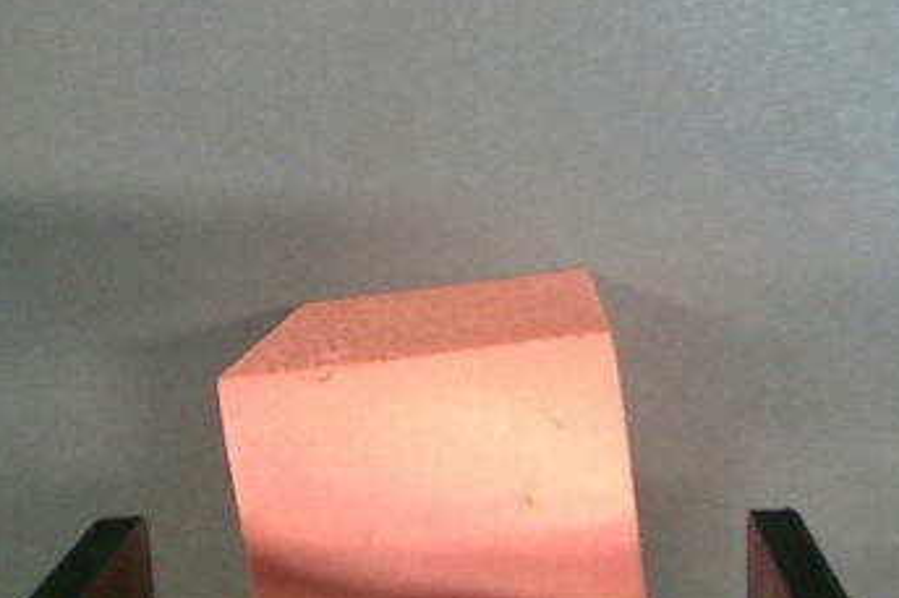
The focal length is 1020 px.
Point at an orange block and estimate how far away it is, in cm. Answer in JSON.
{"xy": [429, 460], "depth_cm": 14.9}
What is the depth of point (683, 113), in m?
0.210
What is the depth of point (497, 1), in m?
0.209
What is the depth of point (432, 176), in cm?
21.0
